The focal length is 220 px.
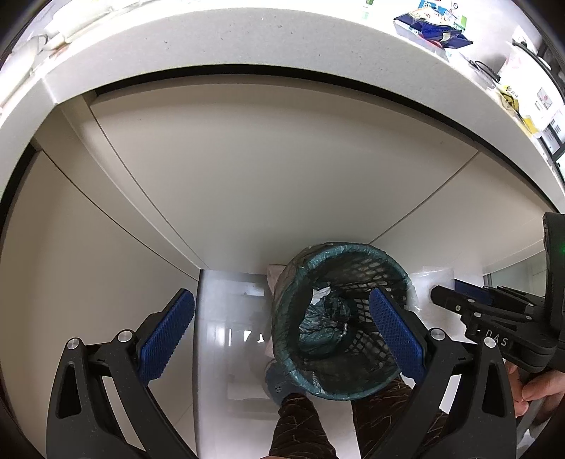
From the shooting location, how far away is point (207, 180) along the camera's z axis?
239 mm

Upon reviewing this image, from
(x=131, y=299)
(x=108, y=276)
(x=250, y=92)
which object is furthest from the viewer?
(x=131, y=299)

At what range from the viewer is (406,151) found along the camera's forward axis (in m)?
0.174

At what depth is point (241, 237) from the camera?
40.6 centimetres

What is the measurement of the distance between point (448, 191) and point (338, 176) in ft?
0.519

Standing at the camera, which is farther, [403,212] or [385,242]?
[385,242]

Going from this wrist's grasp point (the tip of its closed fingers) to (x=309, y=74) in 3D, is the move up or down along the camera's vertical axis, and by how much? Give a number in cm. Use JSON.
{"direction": "up", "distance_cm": 13.0}

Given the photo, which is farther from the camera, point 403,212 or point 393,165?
point 403,212

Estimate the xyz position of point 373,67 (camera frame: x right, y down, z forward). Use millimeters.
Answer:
(53, -94, 89)

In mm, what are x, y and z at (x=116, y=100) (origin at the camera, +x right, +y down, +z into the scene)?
(-138, -110, 118)

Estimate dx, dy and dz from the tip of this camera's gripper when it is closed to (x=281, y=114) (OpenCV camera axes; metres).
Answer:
(0.001, -0.126, 0.021)

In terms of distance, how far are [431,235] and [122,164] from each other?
516mm

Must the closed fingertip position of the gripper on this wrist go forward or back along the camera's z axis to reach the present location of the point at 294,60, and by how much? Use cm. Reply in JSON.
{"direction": "back", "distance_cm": 3.7}

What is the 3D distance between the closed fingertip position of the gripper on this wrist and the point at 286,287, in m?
0.207

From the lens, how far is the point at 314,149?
18.8 cm

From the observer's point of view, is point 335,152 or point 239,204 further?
point 239,204

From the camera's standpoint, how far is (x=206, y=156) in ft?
0.656

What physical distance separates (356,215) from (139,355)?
0.306 m

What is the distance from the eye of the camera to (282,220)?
1.086 feet

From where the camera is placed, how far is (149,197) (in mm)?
275

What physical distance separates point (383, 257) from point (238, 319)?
0.578 metres

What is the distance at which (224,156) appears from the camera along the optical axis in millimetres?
201

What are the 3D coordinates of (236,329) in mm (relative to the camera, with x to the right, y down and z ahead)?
(-163, 359, 730)

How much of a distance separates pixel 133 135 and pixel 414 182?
307 millimetres

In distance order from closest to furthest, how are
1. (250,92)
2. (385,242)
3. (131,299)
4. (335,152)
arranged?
(250,92), (335,152), (131,299), (385,242)

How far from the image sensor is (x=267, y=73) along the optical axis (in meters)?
0.110

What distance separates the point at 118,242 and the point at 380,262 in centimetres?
45.0
